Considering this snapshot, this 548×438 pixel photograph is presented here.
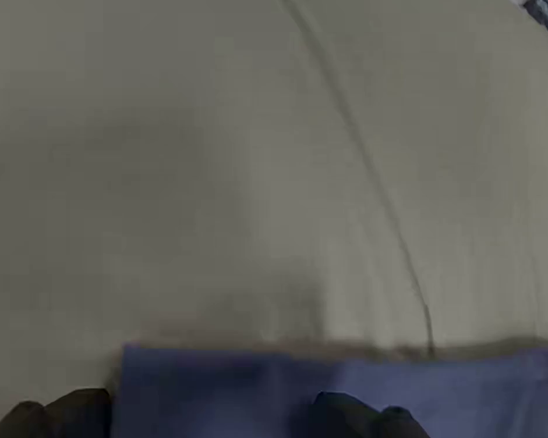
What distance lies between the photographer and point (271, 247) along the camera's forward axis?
0.13 meters

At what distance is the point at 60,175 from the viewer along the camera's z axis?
0.11 metres

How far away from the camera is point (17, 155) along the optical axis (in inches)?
4.04

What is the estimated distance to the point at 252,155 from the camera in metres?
0.14

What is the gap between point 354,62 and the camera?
187 millimetres

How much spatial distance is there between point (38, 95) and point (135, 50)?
0.05 metres

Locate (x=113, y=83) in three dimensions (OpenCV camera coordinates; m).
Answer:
(-0.068, -0.062, 0.127)

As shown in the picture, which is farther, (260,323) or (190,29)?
(190,29)

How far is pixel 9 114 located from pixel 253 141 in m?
0.11

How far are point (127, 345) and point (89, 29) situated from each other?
153 millimetres

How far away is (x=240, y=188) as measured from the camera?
130 millimetres

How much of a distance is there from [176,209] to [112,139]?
1.56 inches

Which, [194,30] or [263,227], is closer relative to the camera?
[263,227]

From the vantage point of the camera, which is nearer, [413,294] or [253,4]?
[413,294]

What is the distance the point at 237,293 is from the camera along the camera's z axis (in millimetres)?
116

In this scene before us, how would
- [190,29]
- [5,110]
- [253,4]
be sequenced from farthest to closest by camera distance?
[253,4], [190,29], [5,110]

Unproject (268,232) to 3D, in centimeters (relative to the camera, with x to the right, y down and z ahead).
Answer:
(-0.2, 0.5, 12.8)

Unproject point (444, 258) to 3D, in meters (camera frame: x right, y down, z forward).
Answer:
(0.090, 0.018, 0.160)

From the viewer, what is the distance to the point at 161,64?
0.14 m

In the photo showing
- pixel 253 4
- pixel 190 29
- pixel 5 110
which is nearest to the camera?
pixel 5 110

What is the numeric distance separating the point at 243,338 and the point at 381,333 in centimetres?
6.1

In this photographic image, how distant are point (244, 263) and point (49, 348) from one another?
0.08m

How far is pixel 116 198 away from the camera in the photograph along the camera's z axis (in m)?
0.11
